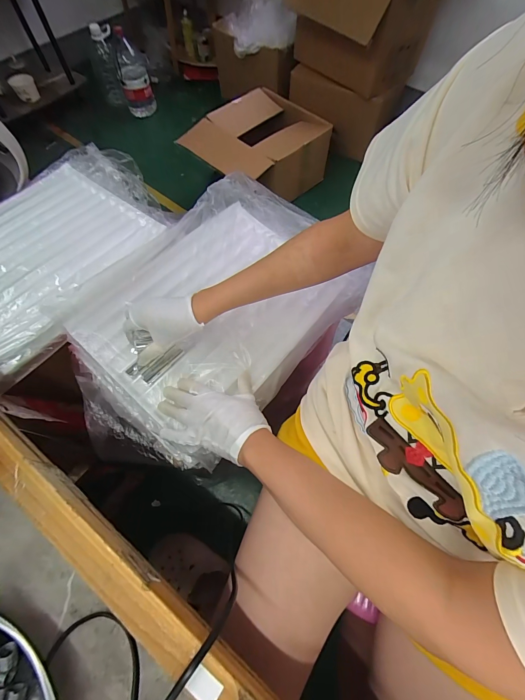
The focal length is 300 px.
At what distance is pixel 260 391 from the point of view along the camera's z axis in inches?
19.55

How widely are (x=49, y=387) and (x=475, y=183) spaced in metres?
0.76

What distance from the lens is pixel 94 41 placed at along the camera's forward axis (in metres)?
1.65

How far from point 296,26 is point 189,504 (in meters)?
1.92

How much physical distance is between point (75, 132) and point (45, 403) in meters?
1.93

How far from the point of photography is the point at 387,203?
0.877 ft

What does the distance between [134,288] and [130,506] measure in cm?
63.0

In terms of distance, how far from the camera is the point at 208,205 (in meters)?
0.62

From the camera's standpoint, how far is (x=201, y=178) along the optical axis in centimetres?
159.6

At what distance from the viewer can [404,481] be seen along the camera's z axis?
28.8 centimetres

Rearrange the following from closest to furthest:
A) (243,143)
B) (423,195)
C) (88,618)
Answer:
(423,195) → (88,618) → (243,143)

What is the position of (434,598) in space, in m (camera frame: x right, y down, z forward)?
(0.128, 0.186, 0.226)

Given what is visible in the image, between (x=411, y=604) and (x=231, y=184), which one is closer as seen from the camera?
(x=411, y=604)

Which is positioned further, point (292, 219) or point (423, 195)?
point (292, 219)

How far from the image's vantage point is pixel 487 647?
19.8cm

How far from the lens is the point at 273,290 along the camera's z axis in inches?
18.02

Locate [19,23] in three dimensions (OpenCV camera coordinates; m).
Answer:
(-1.256, -1.686, 1.564)

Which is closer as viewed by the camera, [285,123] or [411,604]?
[411,604]

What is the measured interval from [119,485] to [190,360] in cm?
58.4

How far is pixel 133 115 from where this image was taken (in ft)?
5.96

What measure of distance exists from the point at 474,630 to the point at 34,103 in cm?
255.5

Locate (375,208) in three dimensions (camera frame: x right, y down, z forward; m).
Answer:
(0.105, -0.131, 0.282)

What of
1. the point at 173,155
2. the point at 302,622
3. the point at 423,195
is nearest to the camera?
the point at 423,195
